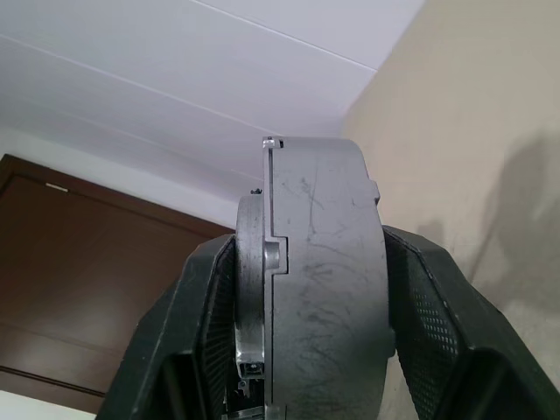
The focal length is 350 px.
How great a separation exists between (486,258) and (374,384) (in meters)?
0.207

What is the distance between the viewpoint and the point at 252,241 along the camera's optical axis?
85mm

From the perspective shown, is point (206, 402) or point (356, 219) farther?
point (356, 219)

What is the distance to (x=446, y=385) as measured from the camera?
0.061 metres

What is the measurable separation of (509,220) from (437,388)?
212mm

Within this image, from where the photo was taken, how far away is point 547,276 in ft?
0.621

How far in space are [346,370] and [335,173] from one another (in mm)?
47

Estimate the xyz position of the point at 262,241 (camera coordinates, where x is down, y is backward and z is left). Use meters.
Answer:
(0.008, -0.085, 0.003)

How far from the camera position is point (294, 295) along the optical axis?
0.075m

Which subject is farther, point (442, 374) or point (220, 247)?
point (220, 247)

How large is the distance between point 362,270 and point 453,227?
0.251 m

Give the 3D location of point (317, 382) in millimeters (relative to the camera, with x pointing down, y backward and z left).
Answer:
(38, -75, -9)

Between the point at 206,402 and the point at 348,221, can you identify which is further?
the point at 348,221

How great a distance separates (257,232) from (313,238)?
1.5 centimetres

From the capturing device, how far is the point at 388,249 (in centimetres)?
8.8

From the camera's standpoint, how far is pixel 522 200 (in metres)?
0.224

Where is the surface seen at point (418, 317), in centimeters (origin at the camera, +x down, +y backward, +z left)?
(2.2, -7.1, -2.9)

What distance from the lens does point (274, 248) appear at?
0.254 feet

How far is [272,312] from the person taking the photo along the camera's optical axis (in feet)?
0.246

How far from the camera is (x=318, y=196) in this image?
0.086 metres
